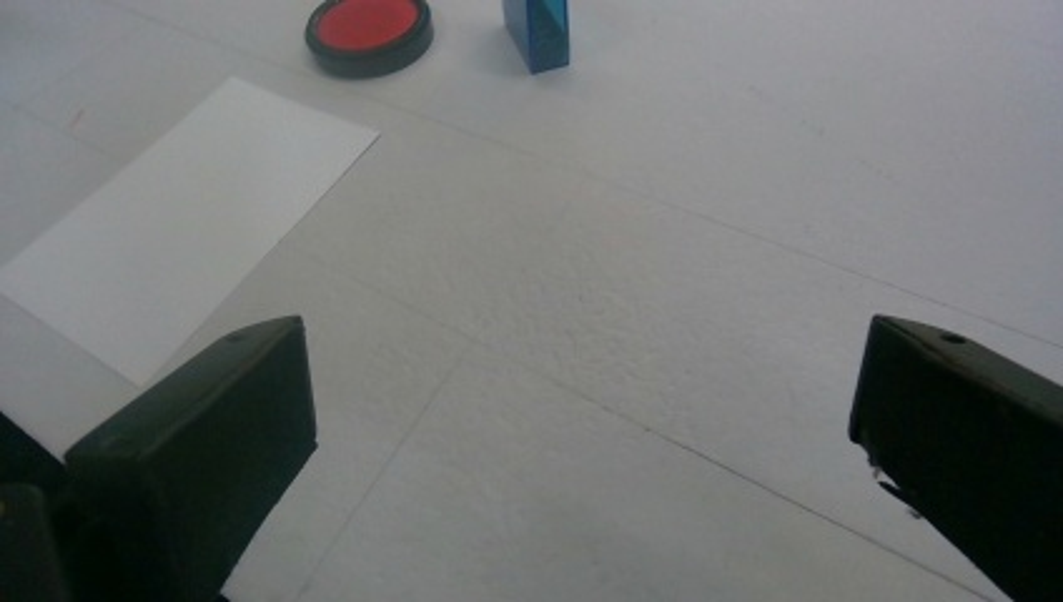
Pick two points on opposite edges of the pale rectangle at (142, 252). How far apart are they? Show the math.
Actual size ≈ 14.8 cm
Opposite edges: (64, 336), (286, 100)
Size in pixels = √((286 - 64)² + (336 - 100)²) = 324 px
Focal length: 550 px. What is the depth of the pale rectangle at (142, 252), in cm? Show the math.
Depth = focal length · actual size / size in pixels = 550 · 14.8 / 324 = 25.1 cm
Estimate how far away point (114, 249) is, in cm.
24.0
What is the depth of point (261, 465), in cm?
7.5
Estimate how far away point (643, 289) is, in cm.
20.8
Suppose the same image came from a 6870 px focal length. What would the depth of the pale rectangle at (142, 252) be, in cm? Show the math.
Depth = focal length · actual size / size in pixels = 6870 · 14.8 / 324 = 313.8 cm
